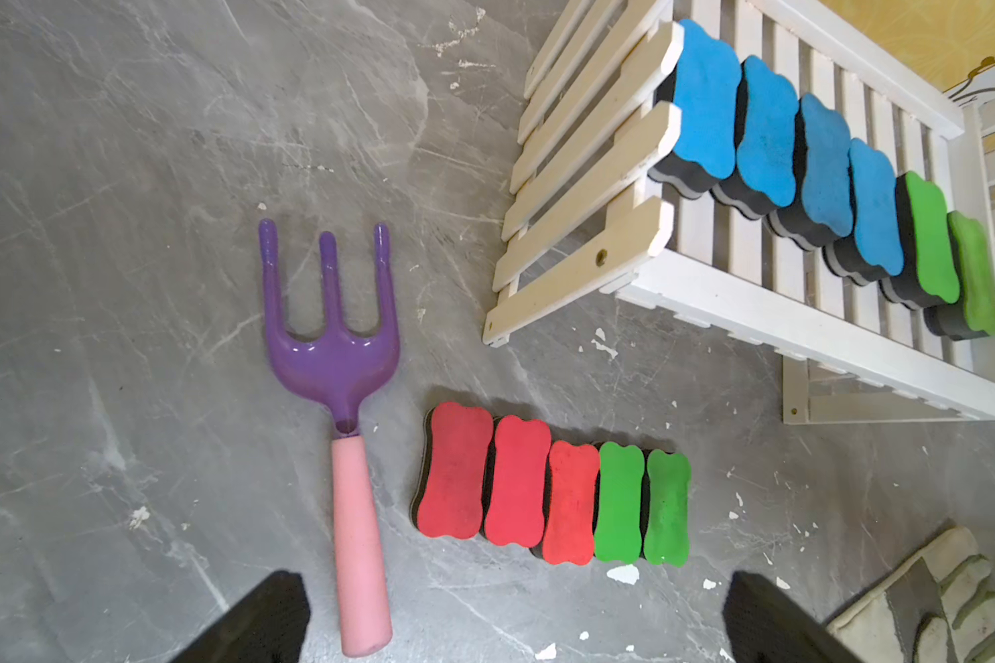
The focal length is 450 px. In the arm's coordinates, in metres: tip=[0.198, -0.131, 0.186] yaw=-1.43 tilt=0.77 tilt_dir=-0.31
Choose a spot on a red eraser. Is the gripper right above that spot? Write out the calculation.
Red eraser: pixel (516, 522)
Where the gripper would land: (384, 500)
Gap right in the image ≈ 0.076 m
Gap up in the image ≈ -0.013 m
Image right, in the arm's axes = (cos(yaw), sin(yaw)) = (cos(-1.43), sin(-1.43)) = (0.140, -0.990)
Image up, in the arm's axes = (-sin(yaw), cos(yaw)) = (0.990, 0.140)
Move = gap right · image right + gap up · image up = 0.076 · (0.140, -0.990) + (-0.013) · (0.990, 0.140) = (-0.002, -0.077) m
Target = tip + move = (0.198, -0.131) + (-0.002, -0.077) = (0.196, -0.208) m
Length of the move = √((-0.002)² + (-0.077)²) = 0.077 m
Lined up (within 0.02 m)? 0.077 ≥ 0.02, so no
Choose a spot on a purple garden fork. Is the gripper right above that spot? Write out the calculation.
Purple garden fork: pixel (338, 368)
Where the gripper would land: (384, 500)
Gap right in the image ≈ -0.030 m
Gap up in the image ≈ 0.070 m
Image right, in the arm's axes = (cos(yaw), sin(yaw)) = (cos(-1.43), sin(-1.43)) = (0.140, -0.990)
Image up, in the arm's axes = (-sin(yaw), cos(yaw)) = (0.990, 0.140)
Move = gap right · image right + gap up · image up = -0.030 · (0.140, -0.990) + 0.070 · (0.990, 0.140) = (0.065, 0.040) m
Target = tip + move = (0.198, -0.131) + (0.065, 0.040) = (0.263, -0.091) m
Length of the move = √(0.065² + 0.040²) = 0.076 m
Lined up (within 0.02 m)? 0.076 ≥ 0.02, so no
